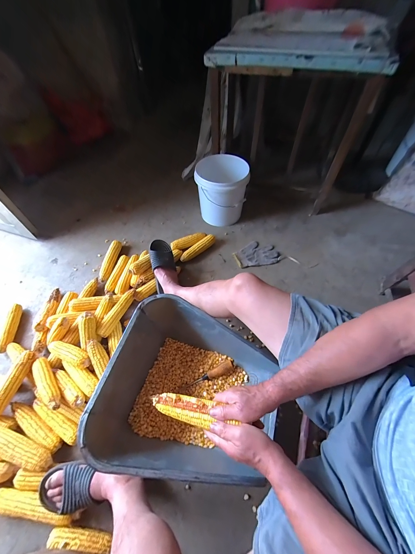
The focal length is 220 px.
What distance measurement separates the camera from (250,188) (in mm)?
1344

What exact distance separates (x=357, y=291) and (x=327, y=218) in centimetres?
48.2

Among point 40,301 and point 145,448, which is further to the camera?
point 40,301

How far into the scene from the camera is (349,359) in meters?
0.360

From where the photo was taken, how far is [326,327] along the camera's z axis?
0.441m

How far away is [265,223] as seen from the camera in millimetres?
1266

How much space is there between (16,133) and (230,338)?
217.7 cm

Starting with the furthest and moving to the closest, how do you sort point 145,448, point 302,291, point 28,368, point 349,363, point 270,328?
point 302,291
point 28,368
point 145,448
point 270,328
point 349,363

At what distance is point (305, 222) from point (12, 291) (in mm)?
1563

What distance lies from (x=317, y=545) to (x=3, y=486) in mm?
847

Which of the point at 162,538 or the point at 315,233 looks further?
the point at 315,233

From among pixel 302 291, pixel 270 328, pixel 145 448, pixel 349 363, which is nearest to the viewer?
pixel 349 363

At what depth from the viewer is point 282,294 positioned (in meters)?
0.519

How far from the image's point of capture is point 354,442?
0.316m

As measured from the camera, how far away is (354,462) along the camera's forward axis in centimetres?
30.6

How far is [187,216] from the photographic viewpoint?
4.411 ft

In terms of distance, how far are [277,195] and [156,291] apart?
36.10 inches

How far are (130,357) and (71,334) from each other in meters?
0.260

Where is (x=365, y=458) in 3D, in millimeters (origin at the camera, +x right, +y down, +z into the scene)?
(227, 260, 316)

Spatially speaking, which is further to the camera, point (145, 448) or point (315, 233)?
point (315, 233)

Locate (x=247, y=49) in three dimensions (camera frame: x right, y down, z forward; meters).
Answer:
(0.167, -0.950, 0.917)

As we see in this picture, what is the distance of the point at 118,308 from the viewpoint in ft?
2.791

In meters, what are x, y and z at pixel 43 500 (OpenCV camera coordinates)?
(-0.426, 0.580, 0.570)
